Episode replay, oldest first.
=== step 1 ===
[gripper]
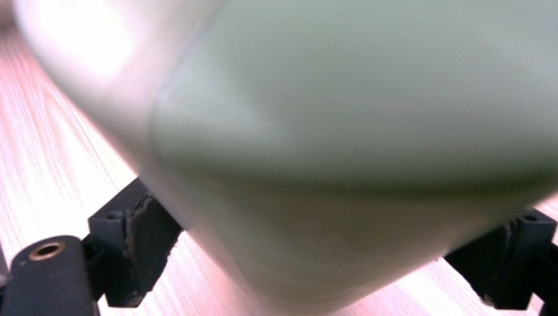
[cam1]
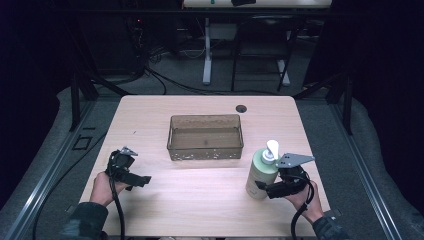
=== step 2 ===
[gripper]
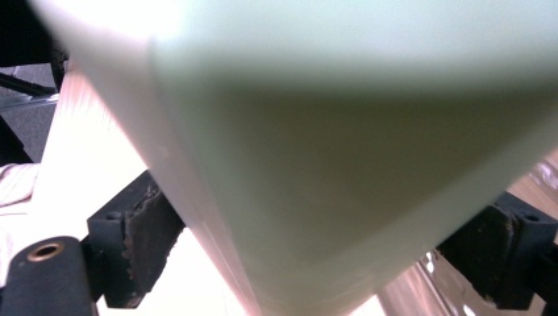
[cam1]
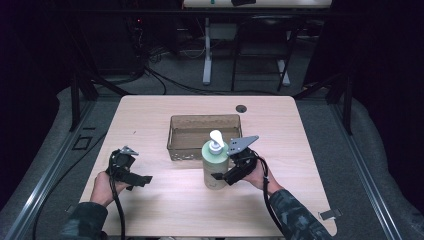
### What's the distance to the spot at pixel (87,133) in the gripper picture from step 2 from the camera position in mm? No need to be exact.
Approximately 257 mm.

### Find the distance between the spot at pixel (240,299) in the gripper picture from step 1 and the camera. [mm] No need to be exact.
Maybe 175 mm.

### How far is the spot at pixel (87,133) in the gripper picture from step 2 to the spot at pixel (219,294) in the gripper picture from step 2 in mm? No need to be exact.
roughly 191 mm

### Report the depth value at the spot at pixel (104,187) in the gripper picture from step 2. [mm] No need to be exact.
Roughly 223 mm from the viewpoint.

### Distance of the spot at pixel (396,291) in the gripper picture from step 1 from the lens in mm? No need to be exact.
The spot at pixel (396,291) in the gripper picture from step 1 sits about 178 mm away.

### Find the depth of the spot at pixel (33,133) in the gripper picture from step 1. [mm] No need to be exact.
249 mm, roughly.

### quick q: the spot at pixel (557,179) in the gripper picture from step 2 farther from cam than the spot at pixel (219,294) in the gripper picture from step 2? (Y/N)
Y

